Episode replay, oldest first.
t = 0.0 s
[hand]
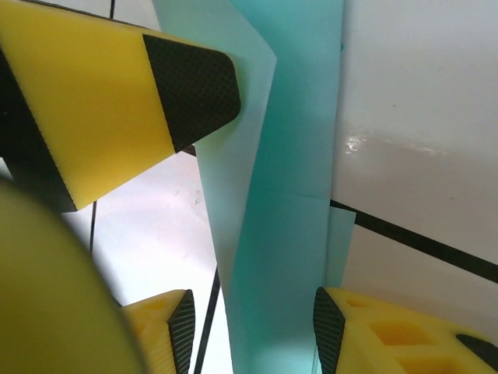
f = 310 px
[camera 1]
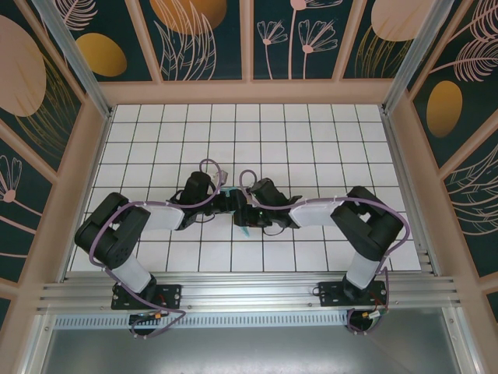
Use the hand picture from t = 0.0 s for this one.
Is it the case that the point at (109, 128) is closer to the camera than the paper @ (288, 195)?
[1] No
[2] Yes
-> 2
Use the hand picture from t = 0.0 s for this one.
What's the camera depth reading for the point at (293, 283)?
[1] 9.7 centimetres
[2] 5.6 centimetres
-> 1
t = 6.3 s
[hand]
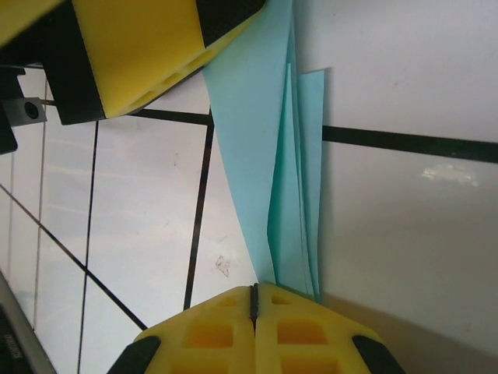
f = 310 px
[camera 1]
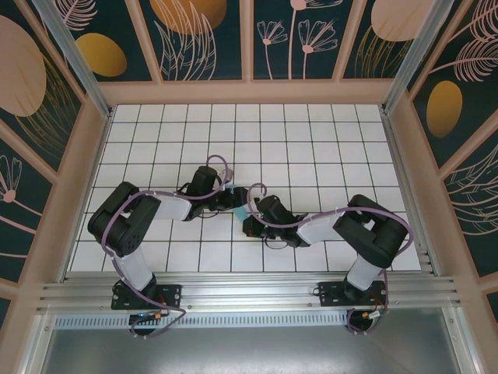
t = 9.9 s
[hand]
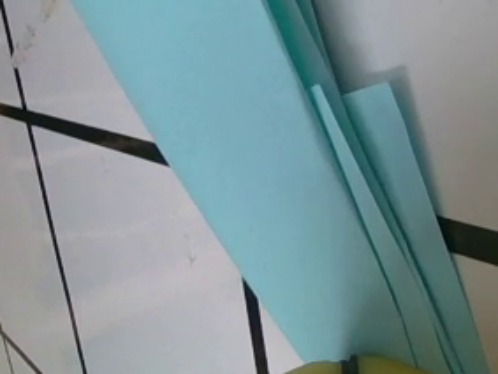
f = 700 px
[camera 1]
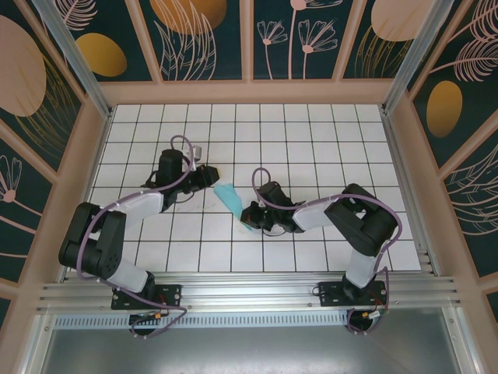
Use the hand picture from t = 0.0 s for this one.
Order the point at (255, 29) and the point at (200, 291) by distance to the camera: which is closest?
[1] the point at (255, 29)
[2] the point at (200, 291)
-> 1
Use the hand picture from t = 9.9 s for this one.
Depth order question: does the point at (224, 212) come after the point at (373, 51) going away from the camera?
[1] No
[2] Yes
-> 2
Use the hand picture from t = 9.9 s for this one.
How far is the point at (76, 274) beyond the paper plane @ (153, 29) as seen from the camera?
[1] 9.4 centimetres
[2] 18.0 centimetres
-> 1
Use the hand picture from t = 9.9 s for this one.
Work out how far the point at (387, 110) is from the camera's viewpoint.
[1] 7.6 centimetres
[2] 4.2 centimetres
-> 1
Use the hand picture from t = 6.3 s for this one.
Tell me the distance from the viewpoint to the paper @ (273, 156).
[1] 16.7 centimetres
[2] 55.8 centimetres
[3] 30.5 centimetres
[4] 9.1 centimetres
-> 4
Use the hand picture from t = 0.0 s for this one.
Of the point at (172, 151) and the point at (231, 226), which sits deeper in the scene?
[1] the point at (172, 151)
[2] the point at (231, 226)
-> 2
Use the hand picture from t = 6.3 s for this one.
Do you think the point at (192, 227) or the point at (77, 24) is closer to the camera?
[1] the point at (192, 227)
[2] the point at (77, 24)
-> 2
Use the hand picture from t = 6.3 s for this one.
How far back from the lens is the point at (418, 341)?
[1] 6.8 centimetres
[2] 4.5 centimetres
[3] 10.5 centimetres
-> 1
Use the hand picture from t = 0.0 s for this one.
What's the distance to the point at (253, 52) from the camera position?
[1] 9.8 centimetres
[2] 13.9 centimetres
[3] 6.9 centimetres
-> 1
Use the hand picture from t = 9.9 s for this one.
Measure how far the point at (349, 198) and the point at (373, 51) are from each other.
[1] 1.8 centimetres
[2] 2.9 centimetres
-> 1
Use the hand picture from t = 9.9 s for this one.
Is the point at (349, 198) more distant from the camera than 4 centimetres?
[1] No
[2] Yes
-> 2
